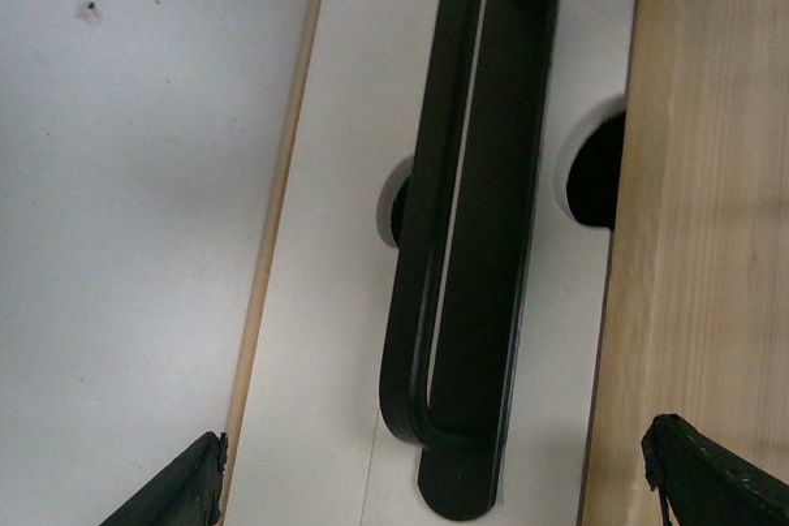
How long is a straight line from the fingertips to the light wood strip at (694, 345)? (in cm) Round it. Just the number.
9
